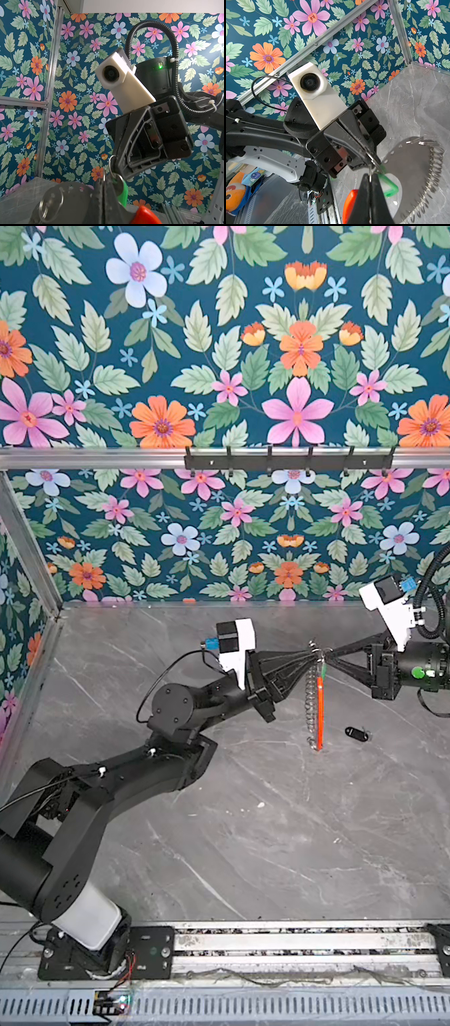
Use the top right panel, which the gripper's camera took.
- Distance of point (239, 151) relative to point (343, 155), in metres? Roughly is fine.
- Roughly 0.31 metres.
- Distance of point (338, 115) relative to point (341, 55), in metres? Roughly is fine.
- Roughly 0.57 metres.
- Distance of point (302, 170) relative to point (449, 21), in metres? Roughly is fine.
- Roughly 0.76 metres.
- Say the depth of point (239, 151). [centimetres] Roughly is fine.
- Roughly 37 centimetres.
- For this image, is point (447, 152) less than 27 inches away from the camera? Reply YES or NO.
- YES.
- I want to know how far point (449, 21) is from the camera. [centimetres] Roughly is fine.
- Roughly 39 centimetres.
